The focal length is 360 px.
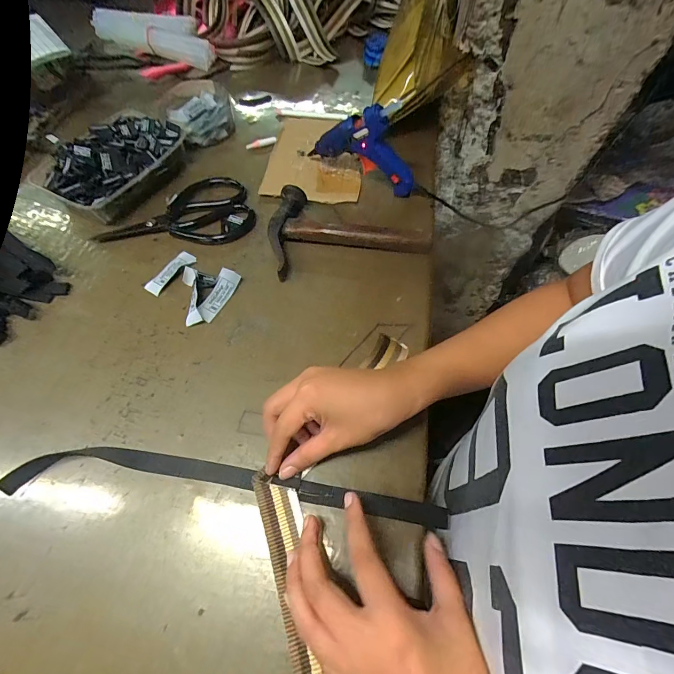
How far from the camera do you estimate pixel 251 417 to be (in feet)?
1.089

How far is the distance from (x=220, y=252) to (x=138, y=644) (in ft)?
1.186

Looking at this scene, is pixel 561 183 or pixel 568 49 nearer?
pixel 568 49

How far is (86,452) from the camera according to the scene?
31.5cm

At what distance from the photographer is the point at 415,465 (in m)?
0.311

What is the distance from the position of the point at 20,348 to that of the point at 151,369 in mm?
143

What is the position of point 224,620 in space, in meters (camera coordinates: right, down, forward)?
(-0.081, 0.204, 0.262)

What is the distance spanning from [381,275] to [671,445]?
30.2 cm

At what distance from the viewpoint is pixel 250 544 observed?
11.19 inches

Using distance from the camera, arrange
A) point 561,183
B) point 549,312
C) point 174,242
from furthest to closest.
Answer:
point 561,183
point 174,242
point 549,312

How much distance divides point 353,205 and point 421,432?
0.297 m

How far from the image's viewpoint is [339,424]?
0.274 meters

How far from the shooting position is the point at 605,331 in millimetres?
192

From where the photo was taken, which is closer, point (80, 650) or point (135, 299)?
point (80, 650)

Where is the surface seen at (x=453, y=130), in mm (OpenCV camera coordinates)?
(176, -312, 550)

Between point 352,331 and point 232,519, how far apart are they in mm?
200

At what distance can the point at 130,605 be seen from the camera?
0.268m

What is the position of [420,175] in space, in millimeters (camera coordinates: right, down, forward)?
(114, -221, 499)

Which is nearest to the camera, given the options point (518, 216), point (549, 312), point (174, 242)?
point (549, 312)

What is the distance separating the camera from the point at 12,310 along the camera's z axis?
15.09 inches

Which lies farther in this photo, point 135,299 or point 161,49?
point 161,49

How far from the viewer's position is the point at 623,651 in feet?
0.453

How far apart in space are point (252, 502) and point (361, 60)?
2.305 feet
